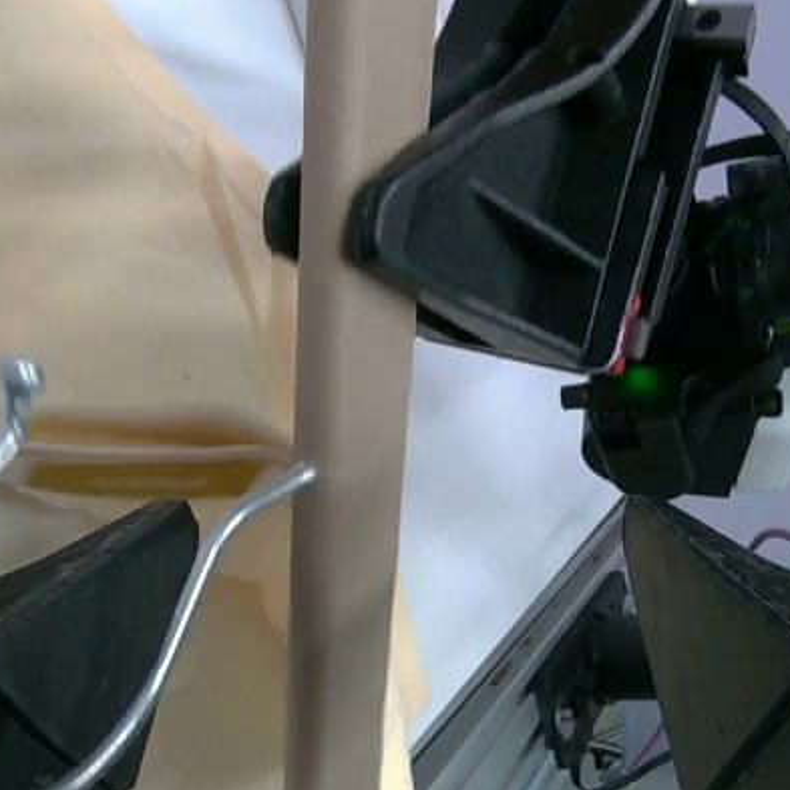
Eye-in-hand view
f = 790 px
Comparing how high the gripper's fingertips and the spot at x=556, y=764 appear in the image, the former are higher.
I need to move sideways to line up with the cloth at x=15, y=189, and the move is 12.2 centimetres left.
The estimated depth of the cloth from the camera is 23.6 centimetres.
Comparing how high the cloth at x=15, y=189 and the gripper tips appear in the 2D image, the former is higher.
